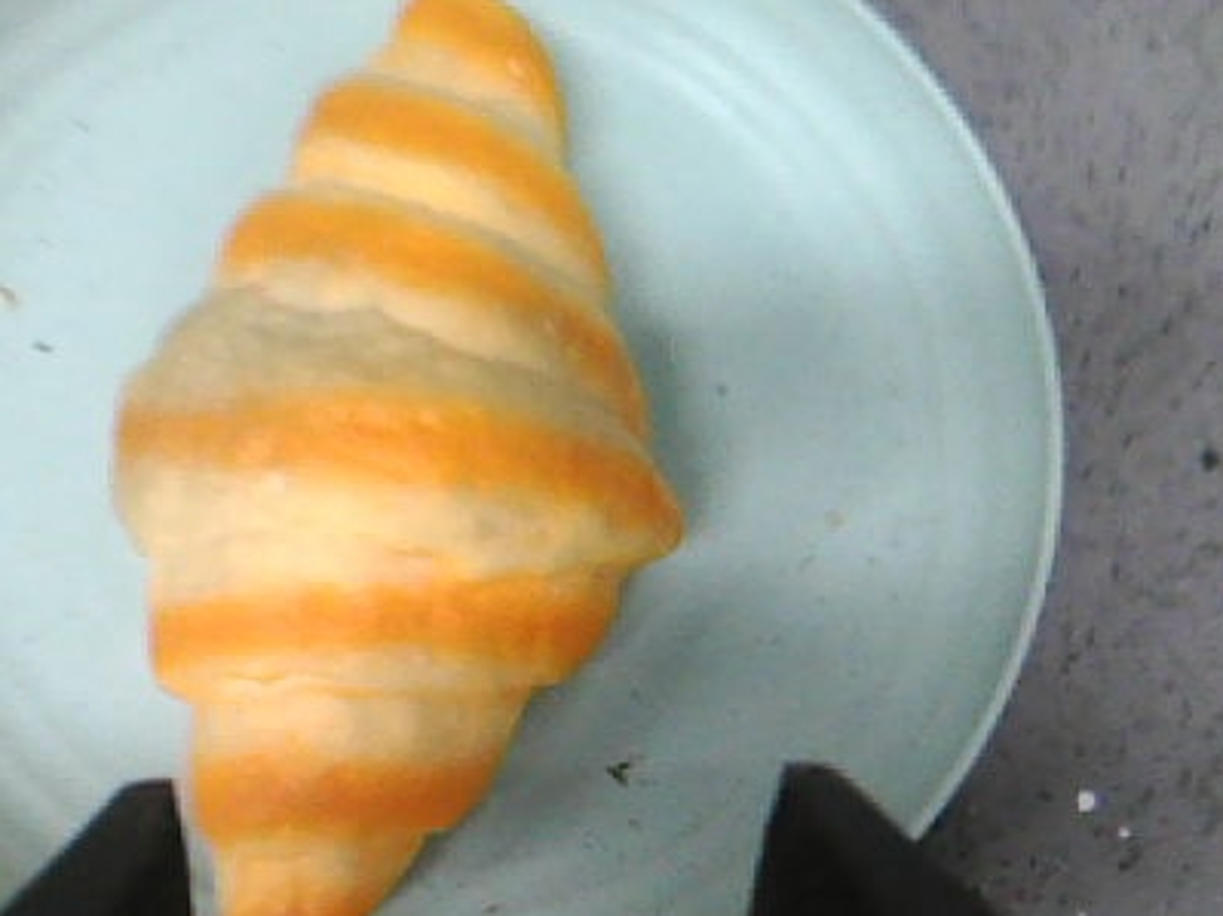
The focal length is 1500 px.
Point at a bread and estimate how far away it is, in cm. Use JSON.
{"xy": [390, 491], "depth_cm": 20.7}
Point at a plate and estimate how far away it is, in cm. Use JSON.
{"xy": [22, 173], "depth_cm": 26.7}
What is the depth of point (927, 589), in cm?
24.2
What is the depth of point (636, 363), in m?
0.27
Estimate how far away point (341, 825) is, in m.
0.21
